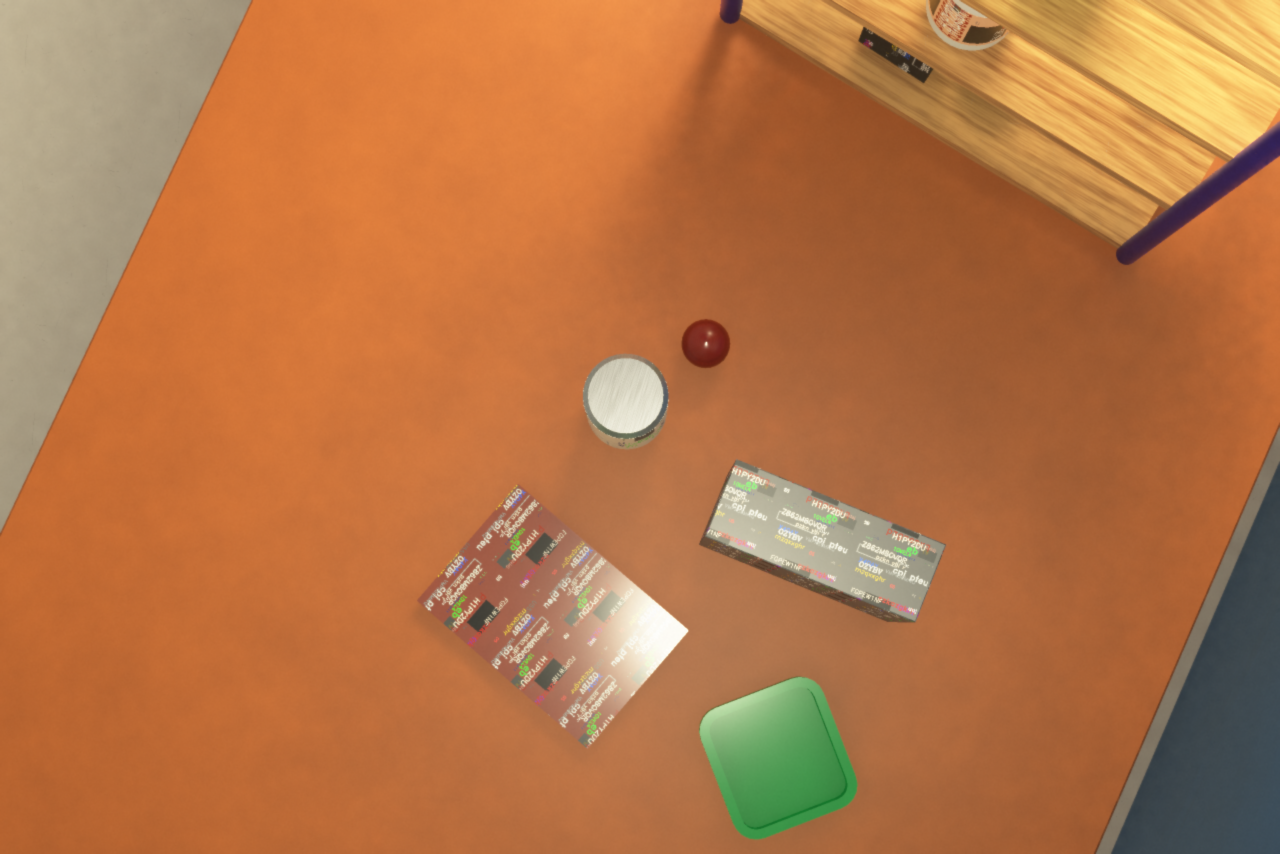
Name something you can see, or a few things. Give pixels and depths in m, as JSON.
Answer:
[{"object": "ball", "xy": [705, 343], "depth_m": 1.926}, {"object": "box", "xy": [822, 544], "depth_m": 1.755}]

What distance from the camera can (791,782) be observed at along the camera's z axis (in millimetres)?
1935

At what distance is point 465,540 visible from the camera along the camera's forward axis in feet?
6.410

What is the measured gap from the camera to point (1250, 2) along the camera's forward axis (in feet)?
4.602

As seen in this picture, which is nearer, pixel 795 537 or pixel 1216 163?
pixel 795 537

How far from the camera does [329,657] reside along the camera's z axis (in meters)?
1.946

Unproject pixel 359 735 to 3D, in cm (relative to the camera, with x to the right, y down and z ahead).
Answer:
(-22.7, 25.0, 194.1)

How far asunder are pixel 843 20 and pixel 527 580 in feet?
1.732

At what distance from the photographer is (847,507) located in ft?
5.764

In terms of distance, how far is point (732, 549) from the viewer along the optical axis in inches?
70.29

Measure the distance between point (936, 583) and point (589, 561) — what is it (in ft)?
0.929

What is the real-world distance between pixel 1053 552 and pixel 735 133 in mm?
432

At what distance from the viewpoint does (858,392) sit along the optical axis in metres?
1.963

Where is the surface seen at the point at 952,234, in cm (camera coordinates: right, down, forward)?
(25.8, -15.9, 197.3)

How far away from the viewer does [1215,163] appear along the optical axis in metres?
1.978

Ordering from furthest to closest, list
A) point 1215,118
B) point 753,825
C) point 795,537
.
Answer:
point 753,825
point 795,537
point 1215,118

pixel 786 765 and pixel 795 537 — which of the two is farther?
pixel 786 765

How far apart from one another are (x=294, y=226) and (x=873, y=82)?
0.491m
